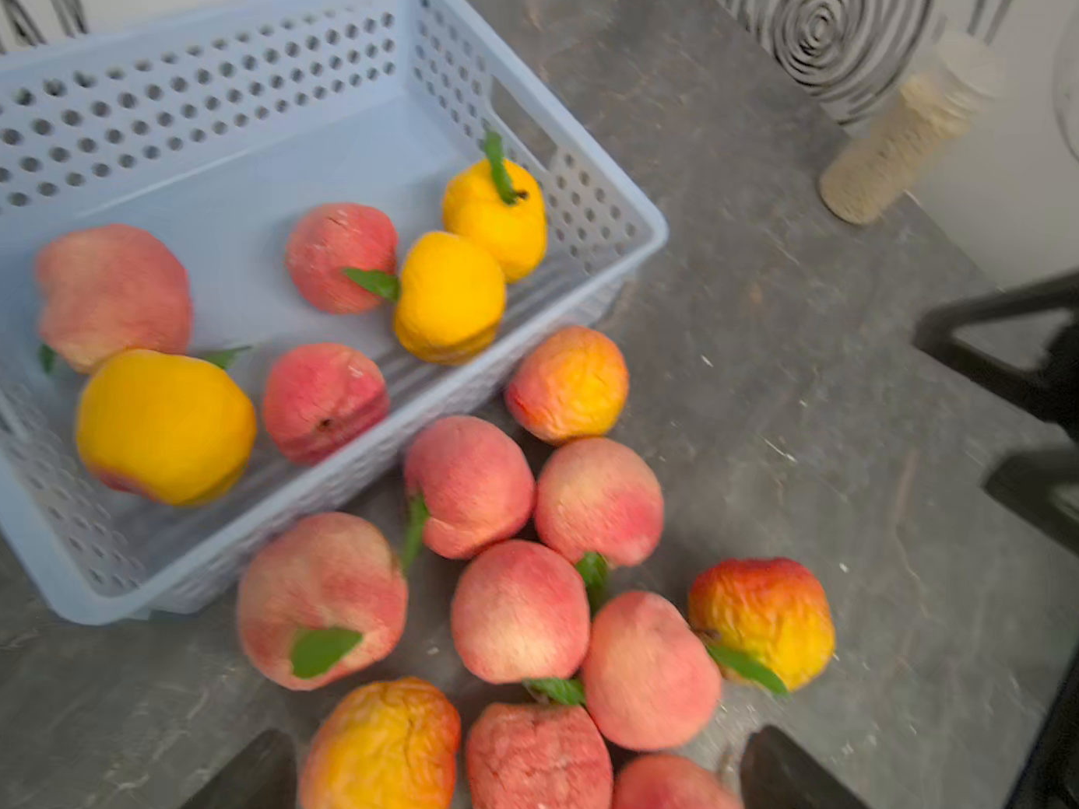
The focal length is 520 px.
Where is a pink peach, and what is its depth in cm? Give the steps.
Position in the image: (327, 402)
Edges: (267, 431), (371, 361)
Size in pixels = sqrt((371 - 267)^2 + (431 - 361)^2) = 125 px
Real size: about 6.1 cm
Depth = focal length * real size / size in pixels = 520 * 6.1 / 125 = 25.4 cm
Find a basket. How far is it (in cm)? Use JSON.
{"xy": [285, 101], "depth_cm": 35.6}
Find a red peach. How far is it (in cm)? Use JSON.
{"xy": [114, 282], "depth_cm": 24.8}
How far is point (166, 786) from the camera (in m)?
0.237
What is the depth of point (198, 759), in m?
0.243
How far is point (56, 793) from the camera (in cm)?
22.8
